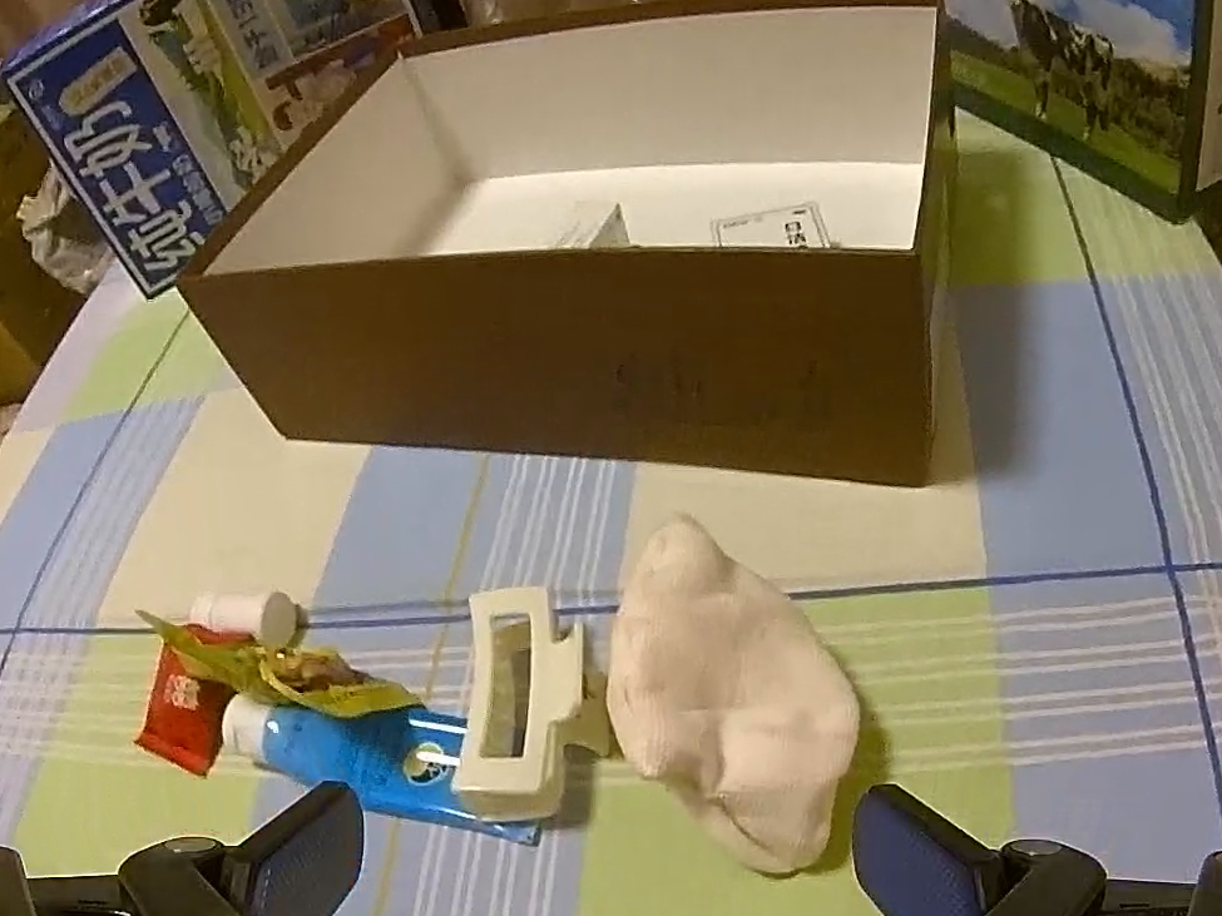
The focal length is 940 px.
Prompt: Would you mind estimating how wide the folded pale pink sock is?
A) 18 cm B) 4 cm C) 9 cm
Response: C) 9 cm

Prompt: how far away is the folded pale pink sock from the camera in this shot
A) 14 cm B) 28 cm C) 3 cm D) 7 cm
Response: B) 28 cm

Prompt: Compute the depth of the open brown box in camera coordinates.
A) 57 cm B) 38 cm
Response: B) 38 cm

